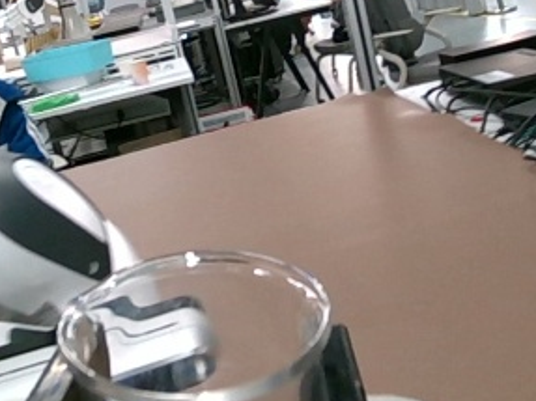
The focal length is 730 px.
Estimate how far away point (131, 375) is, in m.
0.150
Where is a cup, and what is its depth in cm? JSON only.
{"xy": [191, 351], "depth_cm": 15.9}
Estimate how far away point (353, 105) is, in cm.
149.4
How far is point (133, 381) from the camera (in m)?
0.150
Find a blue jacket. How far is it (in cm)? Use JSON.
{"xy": [14, 133], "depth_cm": 196.4}
